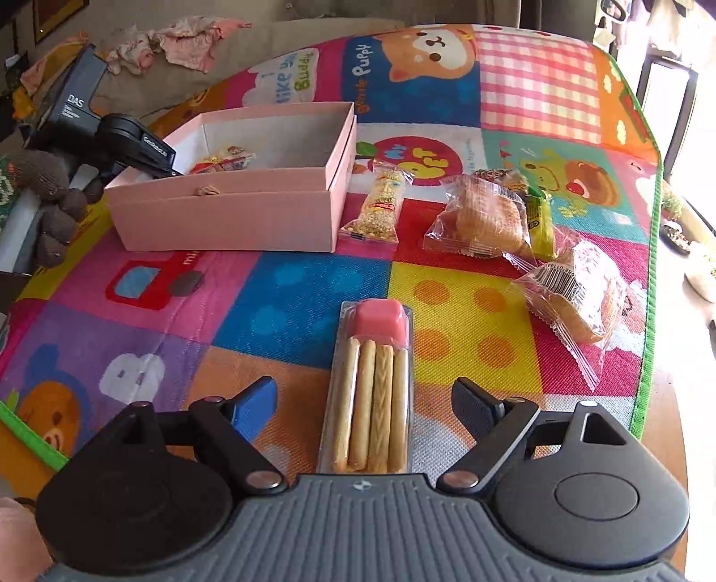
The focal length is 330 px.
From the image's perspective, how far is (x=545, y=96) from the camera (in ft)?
1.194

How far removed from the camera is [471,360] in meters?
0.184

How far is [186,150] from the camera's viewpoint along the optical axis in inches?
12.65

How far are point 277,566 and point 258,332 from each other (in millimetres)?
170

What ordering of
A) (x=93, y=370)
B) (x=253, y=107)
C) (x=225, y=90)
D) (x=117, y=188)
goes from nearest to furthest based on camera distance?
(x=93, y=370) < (x=117, y=188) < (x=253, y=107) < (x=225, y=90)

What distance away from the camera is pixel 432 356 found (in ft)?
0.611

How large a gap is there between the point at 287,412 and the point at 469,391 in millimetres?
95

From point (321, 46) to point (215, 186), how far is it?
0.396 m

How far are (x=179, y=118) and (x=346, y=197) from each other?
416 millimetres

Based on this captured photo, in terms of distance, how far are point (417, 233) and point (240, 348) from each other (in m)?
0.165

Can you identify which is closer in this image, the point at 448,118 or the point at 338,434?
the point at 338,434

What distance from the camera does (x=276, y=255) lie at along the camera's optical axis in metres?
0.248

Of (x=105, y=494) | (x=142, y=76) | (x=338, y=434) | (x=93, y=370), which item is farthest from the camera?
(x=142, y=76)

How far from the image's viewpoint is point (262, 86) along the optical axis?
0.432 metres

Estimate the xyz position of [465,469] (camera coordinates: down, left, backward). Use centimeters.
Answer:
(3.4, -2.1, -6.0)

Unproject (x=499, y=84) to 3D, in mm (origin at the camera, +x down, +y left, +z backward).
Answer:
(-306, -194, -371)

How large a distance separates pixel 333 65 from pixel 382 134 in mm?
144

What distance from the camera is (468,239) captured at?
0.221 m

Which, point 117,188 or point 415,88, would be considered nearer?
point 117,188

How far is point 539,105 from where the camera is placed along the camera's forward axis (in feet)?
1.220

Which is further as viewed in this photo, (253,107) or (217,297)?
(253,107)

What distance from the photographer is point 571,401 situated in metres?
0.163

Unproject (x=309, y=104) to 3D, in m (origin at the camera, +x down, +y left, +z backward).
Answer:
(-0.225, 0.060, -0.332)
